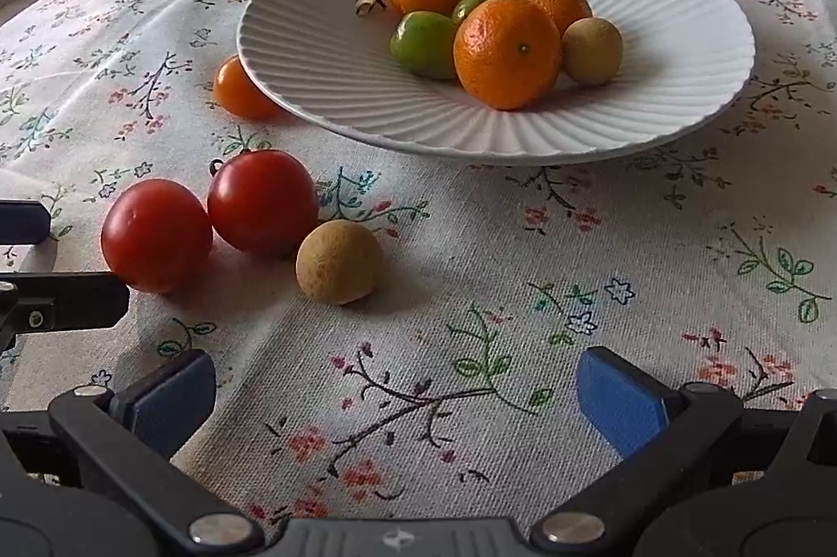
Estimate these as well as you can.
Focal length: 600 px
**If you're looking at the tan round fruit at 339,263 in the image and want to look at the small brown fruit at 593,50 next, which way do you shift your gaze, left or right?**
right

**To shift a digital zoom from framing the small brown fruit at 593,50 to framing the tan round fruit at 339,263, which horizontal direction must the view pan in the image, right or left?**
left

